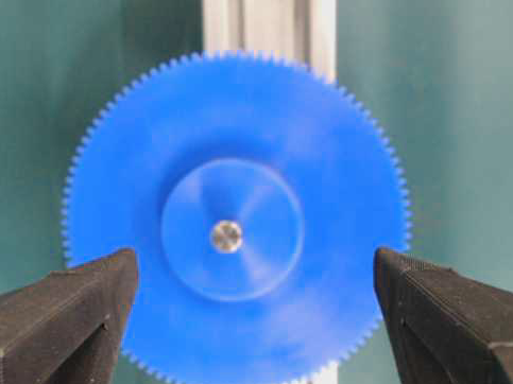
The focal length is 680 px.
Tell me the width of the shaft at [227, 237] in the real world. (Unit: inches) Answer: 0.5 in
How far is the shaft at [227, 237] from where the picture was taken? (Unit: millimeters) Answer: 263 mm
